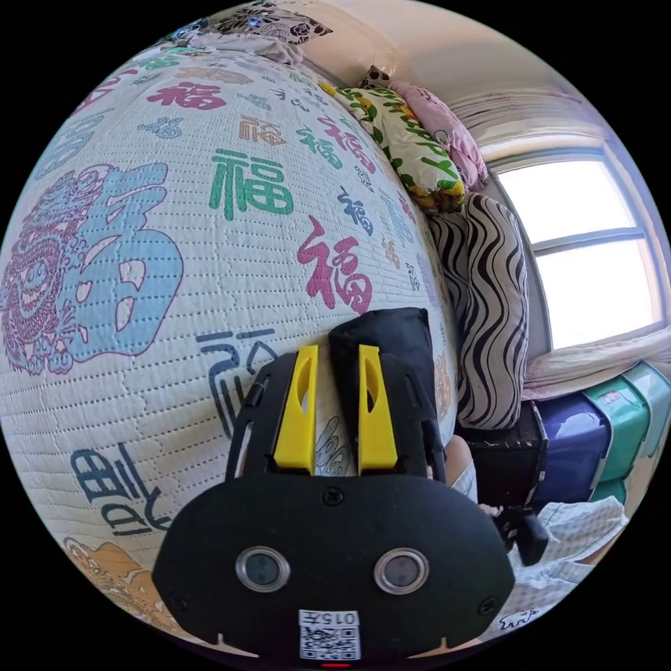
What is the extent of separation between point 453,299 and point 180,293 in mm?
1138

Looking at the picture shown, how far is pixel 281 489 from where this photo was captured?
1.85 inches

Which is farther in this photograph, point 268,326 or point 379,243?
point 379,243

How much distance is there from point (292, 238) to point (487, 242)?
93.6cm

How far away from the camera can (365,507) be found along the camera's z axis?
4.3 cm

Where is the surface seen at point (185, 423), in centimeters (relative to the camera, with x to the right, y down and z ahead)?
(-10.8, 5.7, 10.6)

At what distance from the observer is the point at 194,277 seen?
12.4 cm

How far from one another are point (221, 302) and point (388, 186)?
0.69m

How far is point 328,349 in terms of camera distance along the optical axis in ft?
0.73

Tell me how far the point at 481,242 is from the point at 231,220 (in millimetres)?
998

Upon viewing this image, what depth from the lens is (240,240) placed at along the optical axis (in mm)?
156

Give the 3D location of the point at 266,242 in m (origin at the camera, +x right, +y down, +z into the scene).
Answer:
(-0.073, -0.101, 0.177)

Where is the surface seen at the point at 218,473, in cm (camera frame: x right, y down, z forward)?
(-9.4, 10.2, 11.6)

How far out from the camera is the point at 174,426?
0.10 m

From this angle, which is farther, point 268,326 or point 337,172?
point 337,172

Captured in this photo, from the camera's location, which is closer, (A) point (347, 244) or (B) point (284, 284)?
(B) point (284, 284)

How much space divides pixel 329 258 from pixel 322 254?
0.039 ft

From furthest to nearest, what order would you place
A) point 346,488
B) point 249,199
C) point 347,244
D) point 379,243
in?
point 379,243, point 347,244, point 249,199, point 346,488

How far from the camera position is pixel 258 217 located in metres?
0.17

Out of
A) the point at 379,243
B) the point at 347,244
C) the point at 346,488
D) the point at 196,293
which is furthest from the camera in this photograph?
the point at 379,243

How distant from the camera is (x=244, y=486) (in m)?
0.05

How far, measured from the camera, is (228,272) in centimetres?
14.6

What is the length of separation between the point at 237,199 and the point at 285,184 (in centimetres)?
8.2
